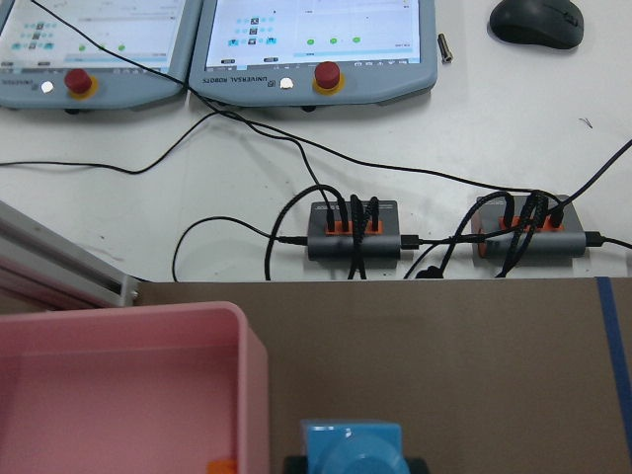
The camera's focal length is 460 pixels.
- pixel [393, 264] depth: 473 millimeters
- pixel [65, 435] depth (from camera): 346 millimeters
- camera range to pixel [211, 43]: 583 millimeters
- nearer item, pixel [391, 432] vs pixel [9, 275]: pixel [391, 432]
